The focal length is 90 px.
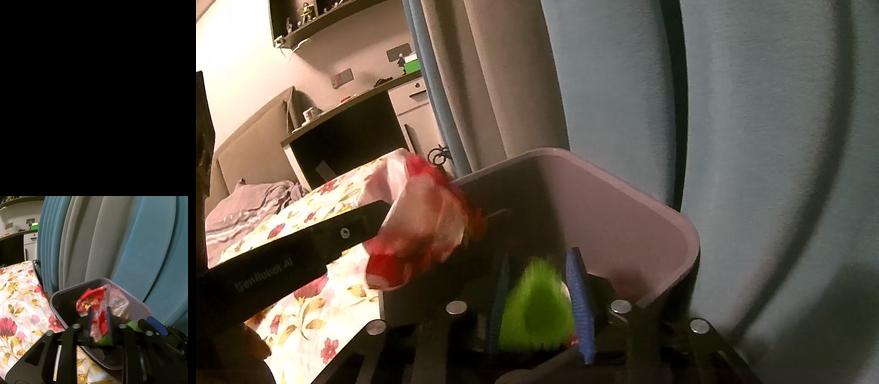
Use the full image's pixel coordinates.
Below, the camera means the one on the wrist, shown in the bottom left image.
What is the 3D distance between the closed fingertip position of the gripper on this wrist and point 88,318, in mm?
49

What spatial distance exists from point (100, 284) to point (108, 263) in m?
0.085

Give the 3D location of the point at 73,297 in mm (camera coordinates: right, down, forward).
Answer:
(-62, 23, 266)

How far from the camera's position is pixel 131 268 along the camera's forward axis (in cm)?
25.4

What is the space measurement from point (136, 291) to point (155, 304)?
3.16 inches

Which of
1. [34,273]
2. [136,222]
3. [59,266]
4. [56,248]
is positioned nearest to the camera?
[136,222]

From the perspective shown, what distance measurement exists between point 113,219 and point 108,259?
14.5 centimetres

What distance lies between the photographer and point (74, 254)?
1.142 feet

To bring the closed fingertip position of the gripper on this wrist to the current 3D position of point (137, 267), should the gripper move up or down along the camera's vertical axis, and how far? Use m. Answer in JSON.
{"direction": "up", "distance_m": 0.099}

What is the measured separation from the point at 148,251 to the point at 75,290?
0.242m

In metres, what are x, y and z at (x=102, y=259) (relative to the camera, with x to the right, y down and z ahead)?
(0.030, -0.109, 0.294)

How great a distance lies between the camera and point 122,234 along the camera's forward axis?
0.768 feet

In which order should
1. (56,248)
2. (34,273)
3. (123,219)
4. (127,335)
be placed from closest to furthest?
(127,335)
(123,219)
(34,273)
(56,248)

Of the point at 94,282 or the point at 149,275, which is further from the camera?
the point at 94,282

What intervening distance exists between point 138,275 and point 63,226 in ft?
1.232

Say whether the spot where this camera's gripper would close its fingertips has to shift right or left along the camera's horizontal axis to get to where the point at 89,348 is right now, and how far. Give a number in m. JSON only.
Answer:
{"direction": "left", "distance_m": 0.018}

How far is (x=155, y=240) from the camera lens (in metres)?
0.164

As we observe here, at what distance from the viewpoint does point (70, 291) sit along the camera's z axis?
244 millimetres

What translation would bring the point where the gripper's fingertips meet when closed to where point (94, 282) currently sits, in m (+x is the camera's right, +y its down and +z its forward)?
(-0.008, -0.059, 0.174)

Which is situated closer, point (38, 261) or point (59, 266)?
point (59, 266)

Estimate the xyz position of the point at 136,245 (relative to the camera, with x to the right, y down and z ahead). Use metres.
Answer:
(0.122, -0.127, 0.209)

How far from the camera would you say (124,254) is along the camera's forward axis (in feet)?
0.825

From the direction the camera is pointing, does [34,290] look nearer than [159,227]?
No

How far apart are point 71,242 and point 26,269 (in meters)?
0.259

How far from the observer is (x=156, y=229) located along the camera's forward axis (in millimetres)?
144

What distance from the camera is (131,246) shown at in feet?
0.727

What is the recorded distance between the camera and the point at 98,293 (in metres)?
0.121
